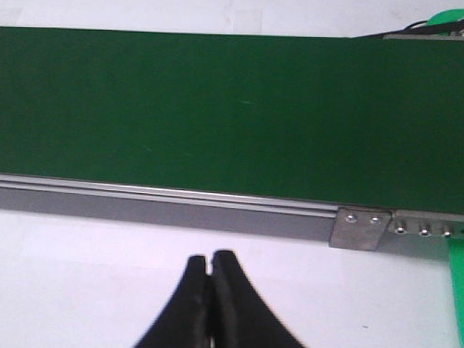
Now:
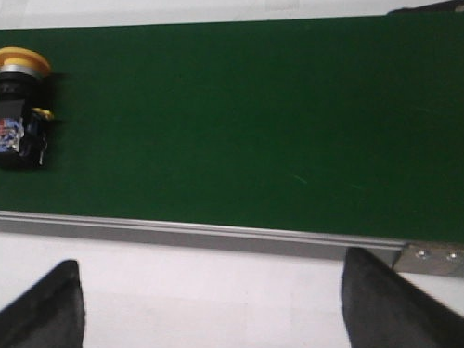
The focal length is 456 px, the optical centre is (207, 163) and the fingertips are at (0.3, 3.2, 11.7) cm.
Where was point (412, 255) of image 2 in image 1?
[343, 221]
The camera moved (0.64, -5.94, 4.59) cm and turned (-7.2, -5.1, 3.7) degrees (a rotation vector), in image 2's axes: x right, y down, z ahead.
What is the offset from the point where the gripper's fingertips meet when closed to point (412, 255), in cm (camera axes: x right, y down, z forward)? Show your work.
Match in image 1: (343, 221)
Lens distortion: small
With the camera's turn undone = (343, 221) rotated by (7.2, 5.1, -3.7) degrees = (389, 154)
Parallax in y = 154 − 255 = -101 px
Pixels from centre = 154 − 163 = -9 px
Depth = (focal length × move down − pixels from centre × move ahead) ÷ parallax = (456 × (-5.94) − (-9) × 4.59) ÷ (-101) = (-2708.64 − (-41.31)) ÷ (-101) = -2667.33 ÷ (-101) = 26.4 cm
Right of the camera ≈ 11.7 cm
Down from the camera ≈ 5.3 cm
Offset = (right, down, depth) − fingertips = (11.7, 5.3, 26.4) − (0.3, 3.2, 11.7) = (11.4, 2.1, 14.7) cm
Between the fingers? no
